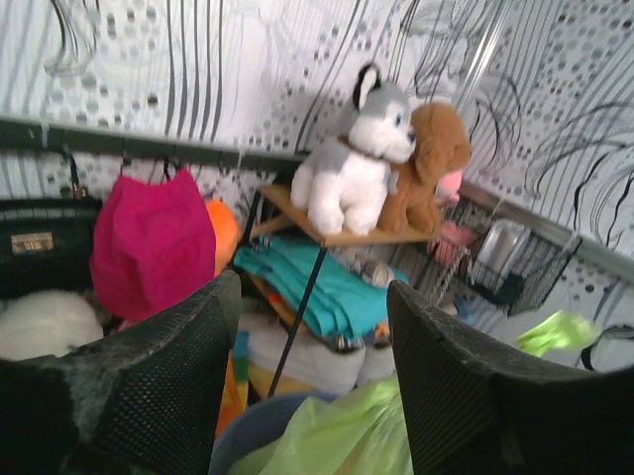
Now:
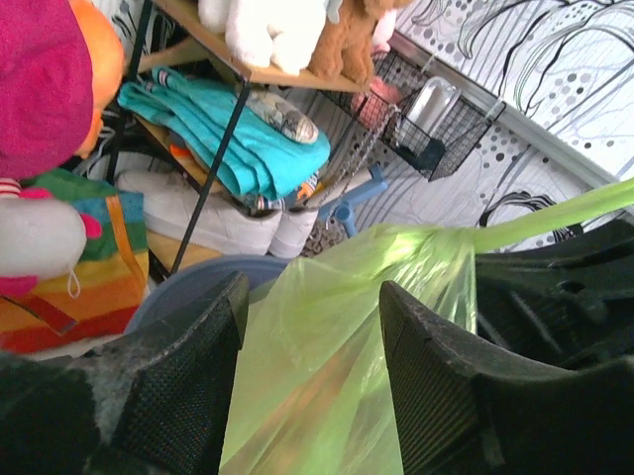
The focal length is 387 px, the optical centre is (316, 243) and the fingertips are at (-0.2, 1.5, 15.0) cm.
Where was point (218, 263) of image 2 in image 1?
[300, 396]
